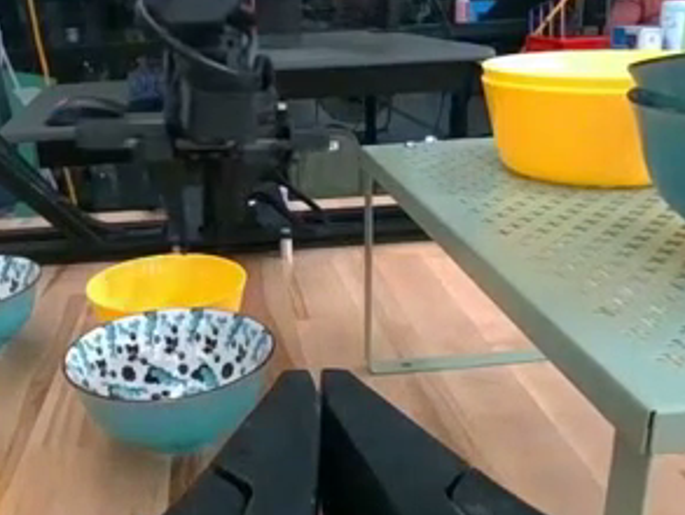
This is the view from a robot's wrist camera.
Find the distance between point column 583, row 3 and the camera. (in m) 3.367 metres
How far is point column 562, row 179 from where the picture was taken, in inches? 14.8 inches
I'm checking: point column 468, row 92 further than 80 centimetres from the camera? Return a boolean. true
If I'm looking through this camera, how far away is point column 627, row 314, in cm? 23.5 centimetres
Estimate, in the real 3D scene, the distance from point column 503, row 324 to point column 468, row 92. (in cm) 85.1 centimetres
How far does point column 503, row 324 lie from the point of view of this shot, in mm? 597 millimetres
